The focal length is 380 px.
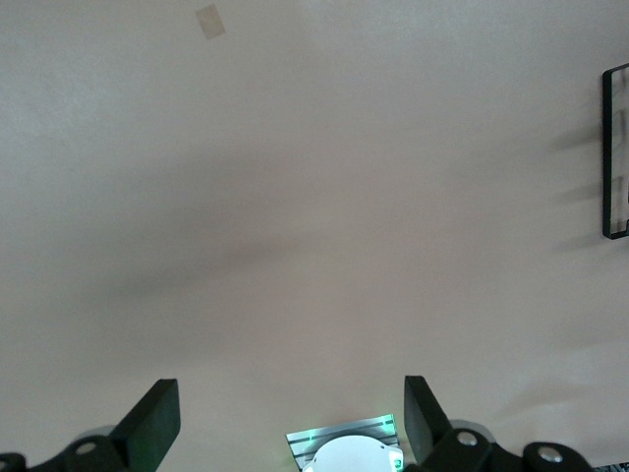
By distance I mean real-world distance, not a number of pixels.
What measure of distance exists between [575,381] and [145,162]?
2.486 feet

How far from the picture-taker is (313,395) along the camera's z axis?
642 mm

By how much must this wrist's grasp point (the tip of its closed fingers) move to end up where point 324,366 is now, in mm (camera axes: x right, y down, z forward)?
(22, 142, 453)

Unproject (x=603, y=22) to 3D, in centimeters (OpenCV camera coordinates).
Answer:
(32.3, -24.6, 42.8)

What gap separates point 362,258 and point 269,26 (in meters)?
0.311

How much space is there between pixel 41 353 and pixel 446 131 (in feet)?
2.236

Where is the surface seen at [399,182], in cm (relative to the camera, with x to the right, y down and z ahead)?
(10.7, -7.5, 49.7)

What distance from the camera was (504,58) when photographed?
0.440m

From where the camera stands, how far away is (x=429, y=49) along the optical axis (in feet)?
1.426

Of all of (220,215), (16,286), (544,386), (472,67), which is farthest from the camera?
(544,386)

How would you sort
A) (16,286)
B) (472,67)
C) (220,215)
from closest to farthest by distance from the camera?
(472,67) < (220,215) < (16,286)

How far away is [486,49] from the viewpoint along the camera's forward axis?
43.6 cm

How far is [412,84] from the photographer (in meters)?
0.449

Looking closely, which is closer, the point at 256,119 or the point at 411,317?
the point at 256,119

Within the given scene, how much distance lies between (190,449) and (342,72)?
0.679m

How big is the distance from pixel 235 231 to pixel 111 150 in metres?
0.182

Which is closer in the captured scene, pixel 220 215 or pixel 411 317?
pixel 220 215

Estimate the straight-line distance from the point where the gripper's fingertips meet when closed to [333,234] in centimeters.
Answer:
36.8

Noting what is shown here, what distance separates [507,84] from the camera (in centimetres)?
45.1

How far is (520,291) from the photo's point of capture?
57.0 centimetres

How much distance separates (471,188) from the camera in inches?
19.78

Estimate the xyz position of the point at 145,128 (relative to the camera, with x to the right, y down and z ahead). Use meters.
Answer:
(-0.209, -0.136, 0.461)

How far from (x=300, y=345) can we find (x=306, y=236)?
187 mm

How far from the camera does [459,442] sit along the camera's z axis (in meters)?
0.102

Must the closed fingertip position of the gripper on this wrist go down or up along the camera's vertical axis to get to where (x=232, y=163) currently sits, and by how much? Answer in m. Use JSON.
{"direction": "up", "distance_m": 0.159}

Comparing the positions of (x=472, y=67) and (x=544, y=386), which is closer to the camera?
(x=472, y=67)

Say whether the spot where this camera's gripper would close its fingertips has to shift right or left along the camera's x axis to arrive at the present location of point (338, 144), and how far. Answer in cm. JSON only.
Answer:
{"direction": "right", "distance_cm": 3.6}
